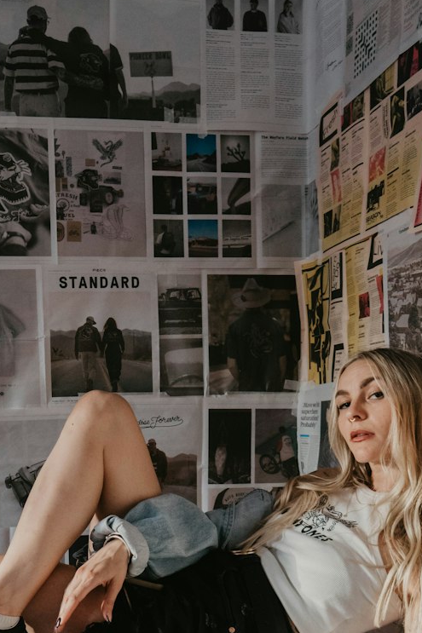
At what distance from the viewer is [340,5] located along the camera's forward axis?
1.75m

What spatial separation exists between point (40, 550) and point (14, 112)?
105 centimetres

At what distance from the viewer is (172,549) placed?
124 cm

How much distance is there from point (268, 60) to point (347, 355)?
0.74 m

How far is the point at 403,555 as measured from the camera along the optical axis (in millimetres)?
1157

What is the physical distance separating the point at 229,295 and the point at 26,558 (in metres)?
0.90

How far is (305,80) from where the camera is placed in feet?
6.37

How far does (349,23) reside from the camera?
169cm

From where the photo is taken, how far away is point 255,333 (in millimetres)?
1870

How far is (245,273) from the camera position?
1876 millimetres

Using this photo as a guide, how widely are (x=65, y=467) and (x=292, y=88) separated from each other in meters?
1.14

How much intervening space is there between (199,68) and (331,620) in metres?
1.27

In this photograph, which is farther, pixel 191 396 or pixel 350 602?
pixel 191 396

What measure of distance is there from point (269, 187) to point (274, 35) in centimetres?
34

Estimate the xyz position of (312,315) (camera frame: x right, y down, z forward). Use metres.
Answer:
(0.23, 0.00, 1.82)

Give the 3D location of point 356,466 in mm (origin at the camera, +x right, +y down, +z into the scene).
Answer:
(266, 275, 1401)

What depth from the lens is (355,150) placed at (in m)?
1.64

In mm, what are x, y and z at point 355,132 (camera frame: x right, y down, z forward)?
(286, -360, 1650)

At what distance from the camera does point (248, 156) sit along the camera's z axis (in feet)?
6.21

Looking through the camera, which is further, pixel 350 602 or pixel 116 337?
pixel 116 337
